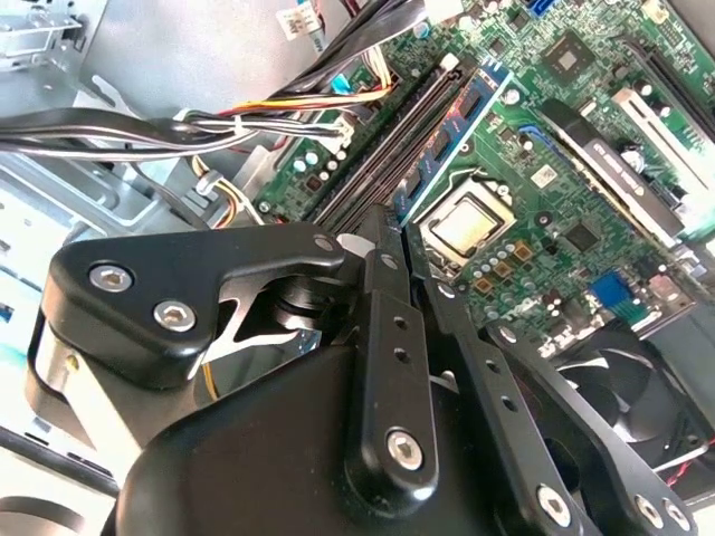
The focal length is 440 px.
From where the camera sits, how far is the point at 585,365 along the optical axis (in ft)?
0.922

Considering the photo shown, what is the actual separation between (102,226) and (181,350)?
0.570ft

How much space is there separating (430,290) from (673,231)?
168 millimetres

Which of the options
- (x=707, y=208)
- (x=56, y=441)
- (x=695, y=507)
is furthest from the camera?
(x=707, y=208)

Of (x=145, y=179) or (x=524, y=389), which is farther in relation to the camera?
(x=145, y=179)

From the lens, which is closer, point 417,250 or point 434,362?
point 434,362

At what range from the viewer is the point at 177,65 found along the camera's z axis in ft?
0.924

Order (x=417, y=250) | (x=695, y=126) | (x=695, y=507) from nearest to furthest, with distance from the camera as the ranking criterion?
(x=417, y=250), (x=695, y=507), (x=695, y=126)

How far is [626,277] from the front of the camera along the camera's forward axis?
12.26 inches

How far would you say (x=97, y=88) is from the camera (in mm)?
243

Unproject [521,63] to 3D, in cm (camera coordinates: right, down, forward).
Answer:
(9.3, -11.4, 24.8)

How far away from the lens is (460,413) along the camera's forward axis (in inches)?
3.47

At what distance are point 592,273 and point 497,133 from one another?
0.421 feet

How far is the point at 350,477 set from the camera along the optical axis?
0.065m

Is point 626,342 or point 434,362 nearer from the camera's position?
point 434,362

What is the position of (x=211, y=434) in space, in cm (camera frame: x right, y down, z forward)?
(-2.0, 2.4, 6.2)

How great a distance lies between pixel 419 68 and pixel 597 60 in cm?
9.8

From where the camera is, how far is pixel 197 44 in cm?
27.5

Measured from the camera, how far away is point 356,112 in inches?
9.25

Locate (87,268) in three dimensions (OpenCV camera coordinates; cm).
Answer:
(-4.7, 0.1, 7.6)

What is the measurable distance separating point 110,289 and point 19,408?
19.5cm

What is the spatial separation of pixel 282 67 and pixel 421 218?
13.2cm

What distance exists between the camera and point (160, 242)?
0.296 feet
